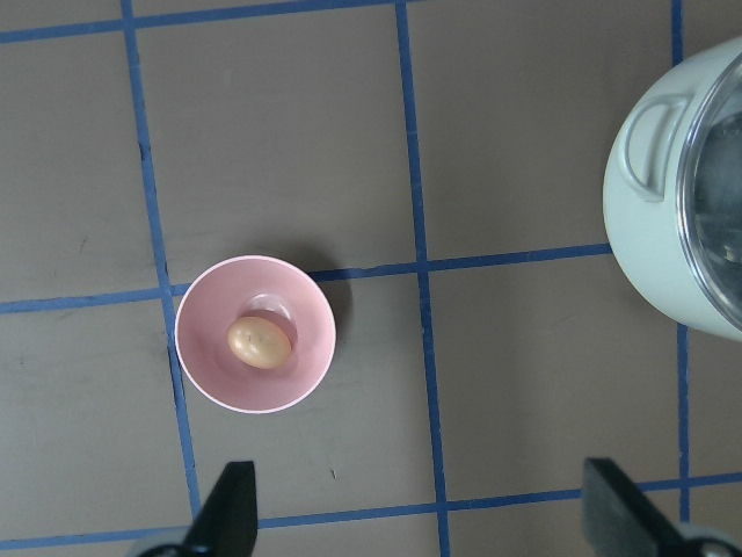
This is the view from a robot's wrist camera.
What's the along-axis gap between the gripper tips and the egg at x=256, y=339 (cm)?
31 centimeters.
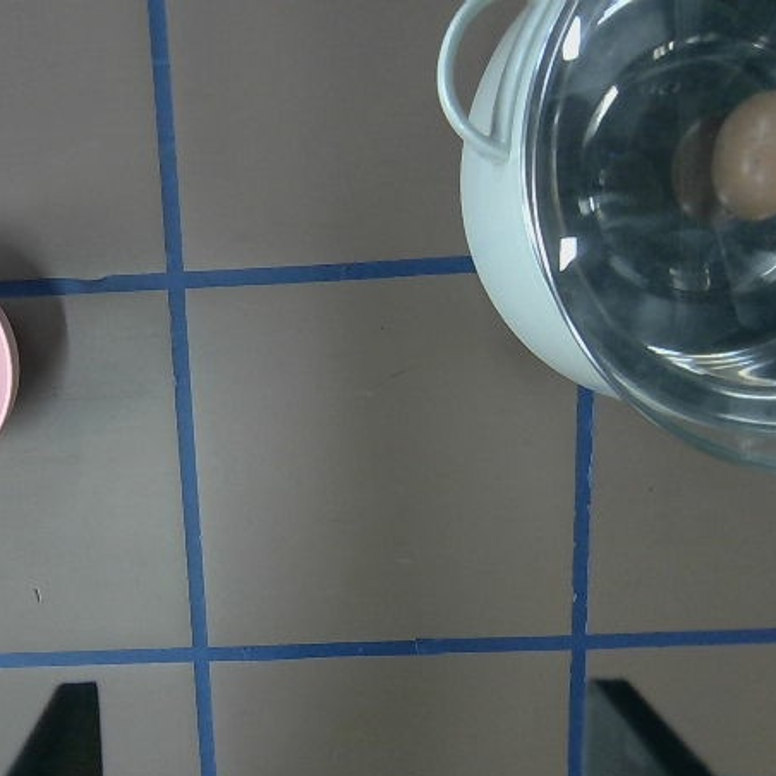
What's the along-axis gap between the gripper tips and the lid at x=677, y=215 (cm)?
26 centimeters.
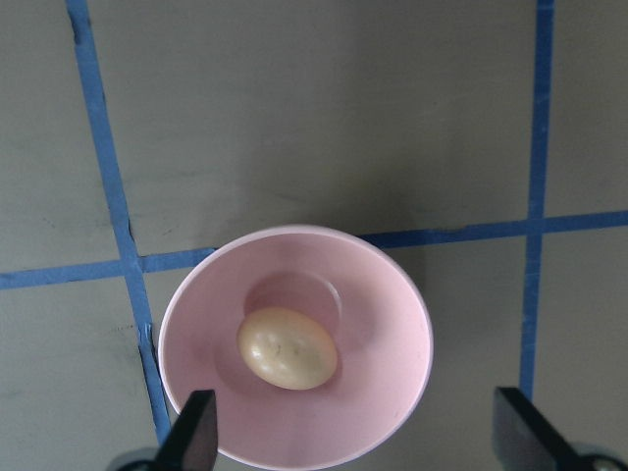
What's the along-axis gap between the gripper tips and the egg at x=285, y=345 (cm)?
8 centimeters.
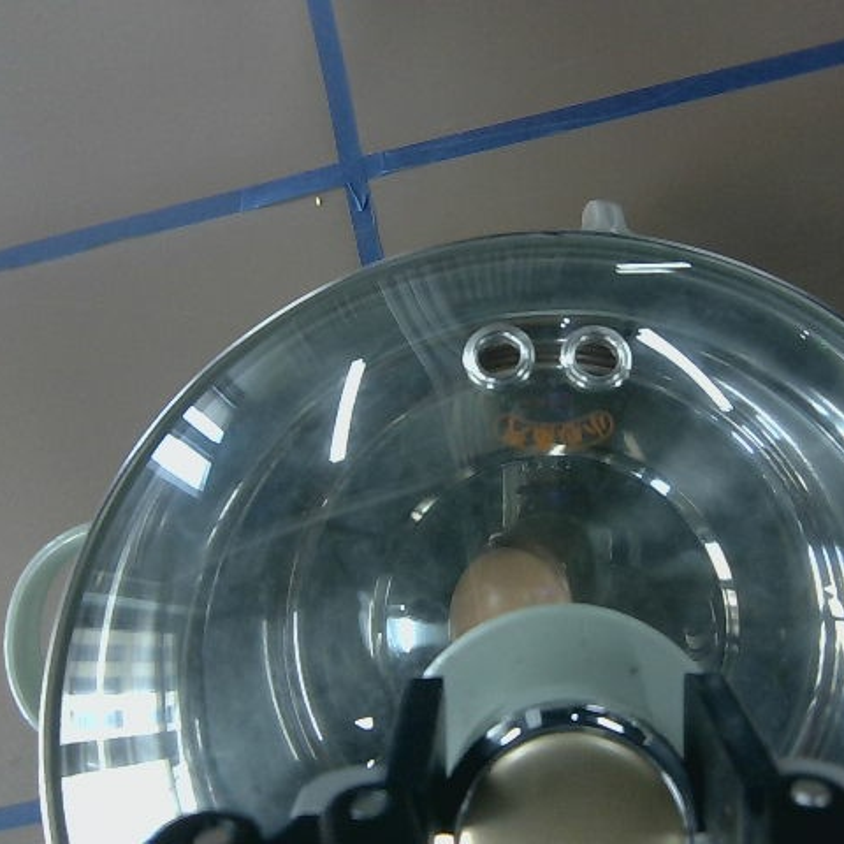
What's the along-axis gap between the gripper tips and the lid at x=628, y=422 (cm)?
10 centimeters.
